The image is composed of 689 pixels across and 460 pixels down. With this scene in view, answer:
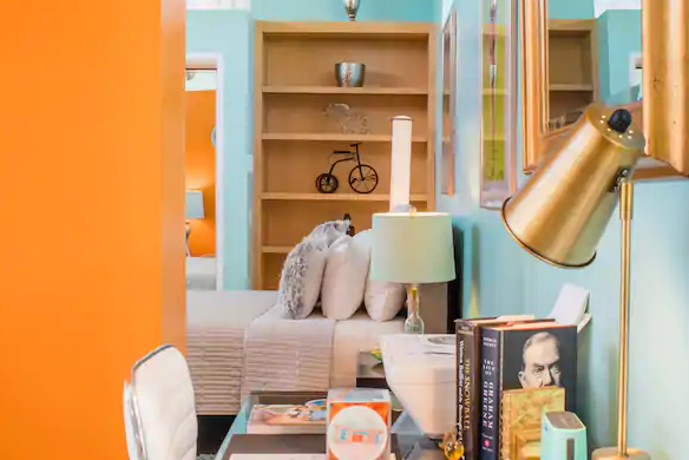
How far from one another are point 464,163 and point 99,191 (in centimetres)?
172

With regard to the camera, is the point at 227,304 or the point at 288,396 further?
the point at 227,304

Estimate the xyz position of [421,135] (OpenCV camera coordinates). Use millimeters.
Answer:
(556, -689, 6504)

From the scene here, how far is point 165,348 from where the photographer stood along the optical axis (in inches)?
68.0

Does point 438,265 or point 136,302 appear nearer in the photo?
point 136,302

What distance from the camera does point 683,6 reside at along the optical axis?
1.21m

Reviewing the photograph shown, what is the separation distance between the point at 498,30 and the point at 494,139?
34cm

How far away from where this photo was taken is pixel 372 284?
423 cm

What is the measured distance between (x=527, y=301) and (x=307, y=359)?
162 cm

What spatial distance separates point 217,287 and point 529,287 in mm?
4229

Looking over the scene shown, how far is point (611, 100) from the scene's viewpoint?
1460 mm

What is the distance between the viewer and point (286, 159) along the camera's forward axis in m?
6.58

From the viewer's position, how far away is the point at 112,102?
8.60 feet

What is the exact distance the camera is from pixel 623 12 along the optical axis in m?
1.38

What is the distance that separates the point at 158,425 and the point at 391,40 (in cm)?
536

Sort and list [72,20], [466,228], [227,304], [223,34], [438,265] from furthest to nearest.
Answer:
[223,34] > [227,304] > [466,228] > [438,265] > [72,20]

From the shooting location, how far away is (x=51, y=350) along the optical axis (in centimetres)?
263

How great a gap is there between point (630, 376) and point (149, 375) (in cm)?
81

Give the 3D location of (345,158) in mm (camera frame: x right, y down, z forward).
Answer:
(1, -525, 6576)

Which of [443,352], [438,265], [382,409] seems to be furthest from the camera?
[438,265]

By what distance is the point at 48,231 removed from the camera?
2628mm

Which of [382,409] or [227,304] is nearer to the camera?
[382,409]

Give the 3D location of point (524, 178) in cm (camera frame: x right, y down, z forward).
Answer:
(43, -12, 218)
